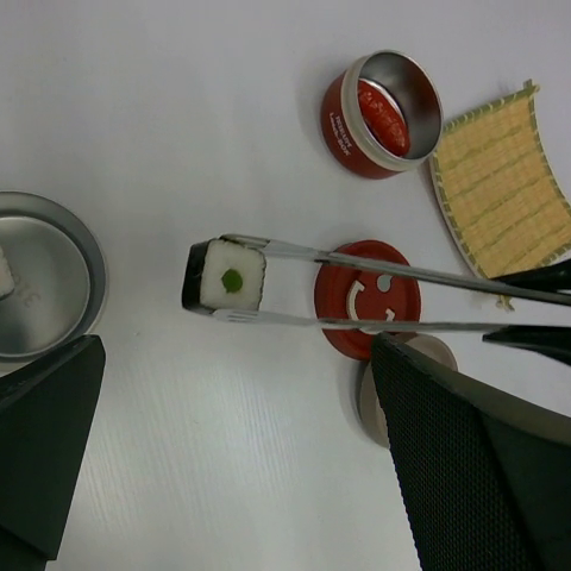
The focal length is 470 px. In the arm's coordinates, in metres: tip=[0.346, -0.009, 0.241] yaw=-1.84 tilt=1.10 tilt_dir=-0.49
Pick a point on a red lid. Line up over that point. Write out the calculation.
Red lid: at (357, 294)
Where the gripper would land: (115, 361)
Gap right in the picture ≈ 0.219 m
Gap up in the picture ≈ 0.064 m
Picture right, in the arm's axes = (cos(yaw), sin(yaw)) = (cos(-1.84), sin(-1.84)) = (-0.266, -0.964)
Picture up, in the arm's axes = (-sin(yaw), cos(yaw)) = (0.964, -0.266)
Move = gap right × picture right + gap up × picture up = 0.219 × (-0.266, -0.964) + 0.064 × (0.964, -0.266) = (0.003, -0.228) m
Goal = tip + move = (0.346, -0.009) + (0.003, -0.228) = (0.349, -0.237) m
Distance to move = √(0.003² + (-0.228)²) = 0.228 m
Already lined up (within 0.02 m)? 0.228 ≥ 0.02, so no
